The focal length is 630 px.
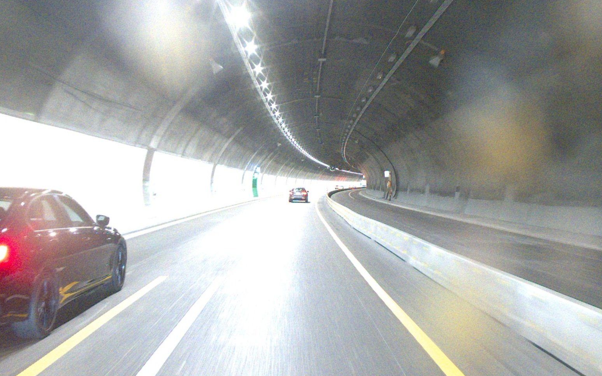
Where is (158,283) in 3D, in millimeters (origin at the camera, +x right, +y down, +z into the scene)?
(-2236, 1436, 9901)

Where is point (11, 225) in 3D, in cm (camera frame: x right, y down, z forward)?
(-278, 34, 604)

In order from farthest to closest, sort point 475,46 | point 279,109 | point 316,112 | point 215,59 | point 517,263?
point 316,112
point 279,109
point 215,59
point 475,46
point 517,263

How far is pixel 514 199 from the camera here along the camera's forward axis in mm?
28558

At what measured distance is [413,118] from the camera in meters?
42.0

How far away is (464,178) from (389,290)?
2947 centimetres

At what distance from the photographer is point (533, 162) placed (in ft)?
86.1

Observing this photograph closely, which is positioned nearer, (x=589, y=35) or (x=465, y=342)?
(x=465, y=342)

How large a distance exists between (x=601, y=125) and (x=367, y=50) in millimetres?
13574

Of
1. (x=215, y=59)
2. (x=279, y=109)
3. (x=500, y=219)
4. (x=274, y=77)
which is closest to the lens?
(x=215, y=59)

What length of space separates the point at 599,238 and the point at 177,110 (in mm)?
18762

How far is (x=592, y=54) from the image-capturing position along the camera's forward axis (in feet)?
58.9

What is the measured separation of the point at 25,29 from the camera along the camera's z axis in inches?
527

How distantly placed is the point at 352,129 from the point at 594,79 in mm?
48503

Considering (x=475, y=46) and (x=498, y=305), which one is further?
(x=475, y=46)

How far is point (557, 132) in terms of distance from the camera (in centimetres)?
2322

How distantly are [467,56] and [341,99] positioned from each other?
978 inches

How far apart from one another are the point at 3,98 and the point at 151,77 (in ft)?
28.7

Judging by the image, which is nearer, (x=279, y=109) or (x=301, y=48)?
(x=301, y=48)

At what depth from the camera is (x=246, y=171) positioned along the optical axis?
7075cm

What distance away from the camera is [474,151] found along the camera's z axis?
34305 millimetres

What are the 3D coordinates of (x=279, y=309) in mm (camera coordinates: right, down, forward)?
(-273, 1454, 7903)

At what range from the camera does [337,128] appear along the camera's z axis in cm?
7302
